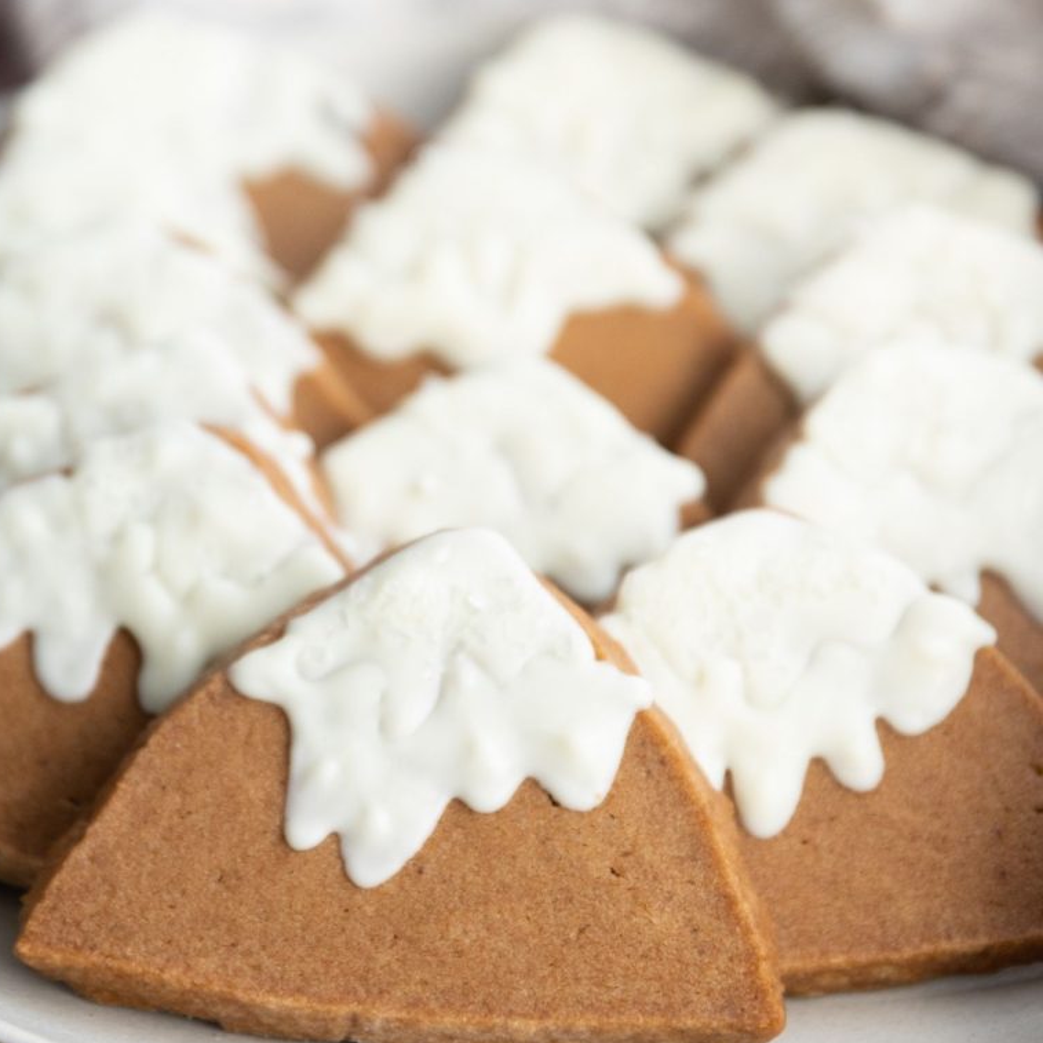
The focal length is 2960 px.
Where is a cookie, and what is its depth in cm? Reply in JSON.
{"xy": [462, 890], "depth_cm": 28.2}
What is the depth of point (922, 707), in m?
0.293
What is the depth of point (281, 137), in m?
0.389
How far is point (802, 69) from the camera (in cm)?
40.4
